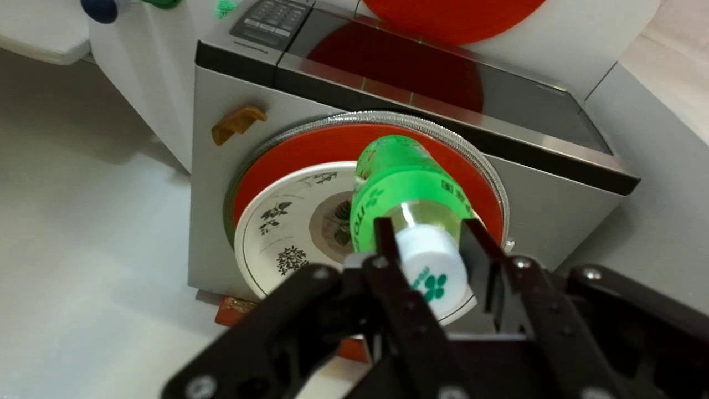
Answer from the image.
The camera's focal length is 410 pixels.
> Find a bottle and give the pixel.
(407, 182)
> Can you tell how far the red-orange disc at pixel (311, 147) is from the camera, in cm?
47.7 cm
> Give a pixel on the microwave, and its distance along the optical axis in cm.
(218, 204), 58.4 cm
